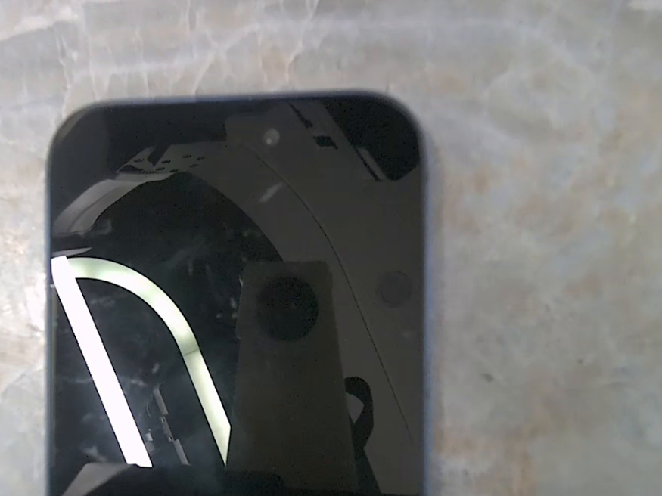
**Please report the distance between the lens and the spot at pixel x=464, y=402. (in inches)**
4.0 in

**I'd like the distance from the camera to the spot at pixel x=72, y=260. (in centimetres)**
9.4 cm

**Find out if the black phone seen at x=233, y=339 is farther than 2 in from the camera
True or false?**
true

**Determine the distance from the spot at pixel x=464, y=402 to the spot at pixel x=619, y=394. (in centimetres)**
2.9 cm

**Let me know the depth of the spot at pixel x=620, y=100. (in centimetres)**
11.3 cm

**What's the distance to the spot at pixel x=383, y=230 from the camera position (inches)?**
4.0 in

